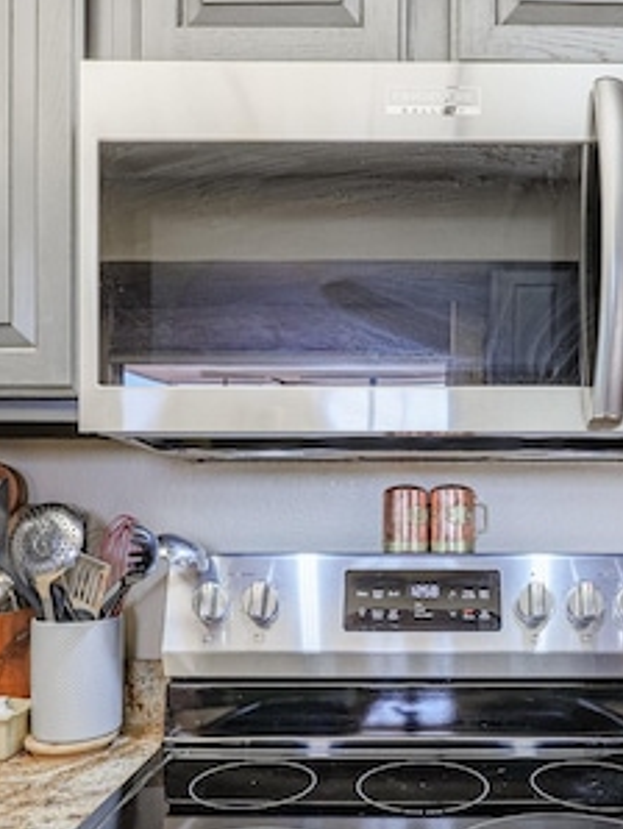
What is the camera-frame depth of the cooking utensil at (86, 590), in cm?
111.5
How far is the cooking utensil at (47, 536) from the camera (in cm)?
110.5
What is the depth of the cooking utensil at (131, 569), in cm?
114.5
